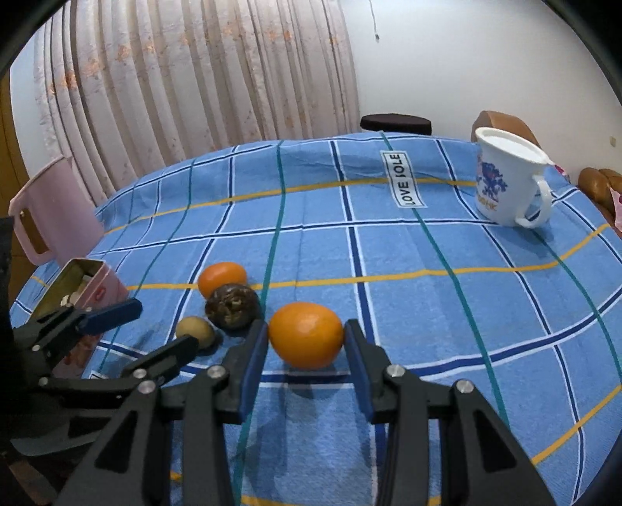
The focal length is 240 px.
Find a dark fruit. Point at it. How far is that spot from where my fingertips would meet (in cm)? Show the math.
Where the fingertips would meet: pixel (305, 332), depth ≈ 12.9 cm
Dark fruit: pixel (232, 308), depth ≈ 14.7 cm
Ahead = object depth − fingertip depth = 14.7 − 12.9 = 1.8 cm
Right of the fingertips ≈ -4.7 cm
Down from the fingertips ≈ -1.0 cm
Straight-line distance = √(ahead² + right² + down²) = √(1.8² + (-4.7)² + (-1.0)²) = 5.1 cm
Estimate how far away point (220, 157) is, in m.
0.34
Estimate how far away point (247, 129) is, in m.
1.21
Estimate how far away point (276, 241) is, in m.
0.24
